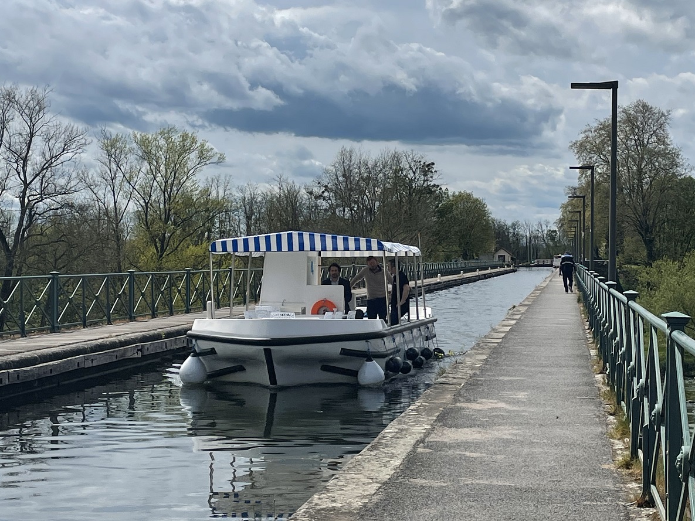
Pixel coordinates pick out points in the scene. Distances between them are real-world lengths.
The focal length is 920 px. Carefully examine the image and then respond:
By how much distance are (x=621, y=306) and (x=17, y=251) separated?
3321 centimetres

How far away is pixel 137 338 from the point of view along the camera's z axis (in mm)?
17467

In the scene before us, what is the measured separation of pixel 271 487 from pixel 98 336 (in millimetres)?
10629

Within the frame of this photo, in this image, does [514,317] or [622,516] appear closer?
[622,516]

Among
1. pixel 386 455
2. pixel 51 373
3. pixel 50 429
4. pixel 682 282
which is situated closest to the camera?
pixel 386 455

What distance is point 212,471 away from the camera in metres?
8.40

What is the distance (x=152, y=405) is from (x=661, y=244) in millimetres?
62022

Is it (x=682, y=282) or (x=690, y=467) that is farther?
(x=682, y=282)

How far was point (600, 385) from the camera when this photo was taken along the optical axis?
11056mm

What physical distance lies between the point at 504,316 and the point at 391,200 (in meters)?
37.3

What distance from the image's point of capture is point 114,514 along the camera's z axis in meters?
6.84

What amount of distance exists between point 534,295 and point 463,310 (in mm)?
6293

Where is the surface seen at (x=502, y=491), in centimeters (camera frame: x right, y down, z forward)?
(98, 146, 581)

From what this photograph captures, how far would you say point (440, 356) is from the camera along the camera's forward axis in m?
19.0

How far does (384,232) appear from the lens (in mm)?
64938

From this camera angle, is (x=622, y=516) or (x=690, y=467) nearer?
(x=690, y=467)

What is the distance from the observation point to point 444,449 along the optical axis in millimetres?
7137

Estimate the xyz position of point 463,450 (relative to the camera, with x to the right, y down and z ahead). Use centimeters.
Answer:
(89, 147, 710)

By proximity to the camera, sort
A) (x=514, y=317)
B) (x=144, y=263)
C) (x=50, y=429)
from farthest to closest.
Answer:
(x=144, y=263)
(x=514, y=317)
(x=50, y=429)

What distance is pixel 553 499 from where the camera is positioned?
5.63m

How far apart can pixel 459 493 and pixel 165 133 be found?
49.9m

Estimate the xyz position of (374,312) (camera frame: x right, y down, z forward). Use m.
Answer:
(0.47, 0.90, 16.05)

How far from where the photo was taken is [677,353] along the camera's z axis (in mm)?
4305
